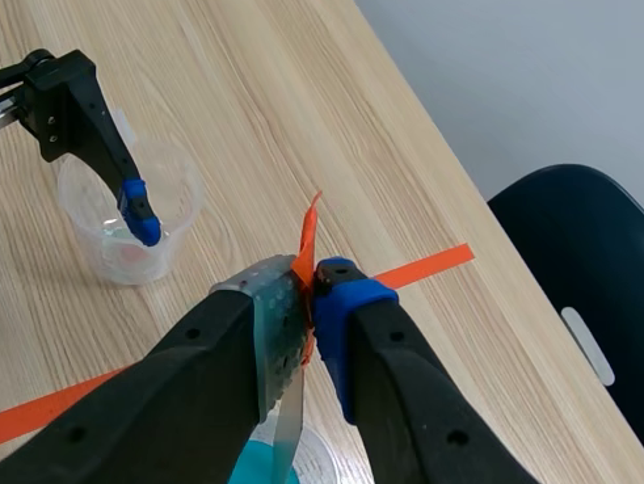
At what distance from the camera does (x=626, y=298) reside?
58.1 centimetres

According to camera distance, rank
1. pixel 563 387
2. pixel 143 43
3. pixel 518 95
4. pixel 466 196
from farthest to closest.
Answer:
pixel 518 95 > pixel 466 196 > pixel 143 43 > pixel 563 387

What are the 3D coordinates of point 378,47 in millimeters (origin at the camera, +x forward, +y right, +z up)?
(681, 75, 255)

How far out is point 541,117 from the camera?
3.441ft

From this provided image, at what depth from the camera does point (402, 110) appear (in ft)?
2.09

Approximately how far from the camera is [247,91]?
0.57 metres

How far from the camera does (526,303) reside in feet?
1.82

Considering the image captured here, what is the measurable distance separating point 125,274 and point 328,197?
21.8cm

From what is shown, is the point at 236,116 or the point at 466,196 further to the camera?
the point at 466,196

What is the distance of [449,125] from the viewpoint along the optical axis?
1106 millimetres

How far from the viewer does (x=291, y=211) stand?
51.2 cm

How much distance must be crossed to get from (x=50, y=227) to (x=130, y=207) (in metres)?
0.22

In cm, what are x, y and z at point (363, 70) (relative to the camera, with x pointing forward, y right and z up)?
(64.9, 5.3, 21.5)

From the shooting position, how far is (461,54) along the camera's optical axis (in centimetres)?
96.5

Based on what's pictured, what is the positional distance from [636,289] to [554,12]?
540 mm

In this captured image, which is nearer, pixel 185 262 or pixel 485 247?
pixel 185 262

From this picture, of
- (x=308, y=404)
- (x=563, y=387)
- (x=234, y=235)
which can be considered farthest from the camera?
(x=563, y=387)

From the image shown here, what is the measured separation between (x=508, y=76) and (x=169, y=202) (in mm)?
778

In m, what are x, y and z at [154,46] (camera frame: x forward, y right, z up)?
(0.556, -0.174, 0.204)

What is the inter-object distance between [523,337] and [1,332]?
0.47 metres

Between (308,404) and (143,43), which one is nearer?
(308,404)

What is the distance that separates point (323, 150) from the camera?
56.3 cm

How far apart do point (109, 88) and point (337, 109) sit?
0.785ft
